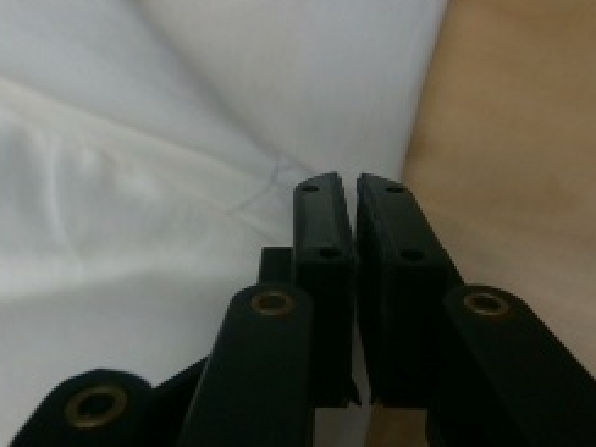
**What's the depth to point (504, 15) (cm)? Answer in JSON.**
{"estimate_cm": 16.2}

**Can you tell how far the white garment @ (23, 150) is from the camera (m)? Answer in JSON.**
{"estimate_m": 0.171}

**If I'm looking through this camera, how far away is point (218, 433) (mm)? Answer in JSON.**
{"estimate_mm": 53}

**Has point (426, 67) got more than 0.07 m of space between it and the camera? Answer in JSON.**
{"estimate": true}

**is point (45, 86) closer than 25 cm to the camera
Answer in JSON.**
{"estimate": true}

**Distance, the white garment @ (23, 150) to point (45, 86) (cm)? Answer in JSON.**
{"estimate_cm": 2.3}

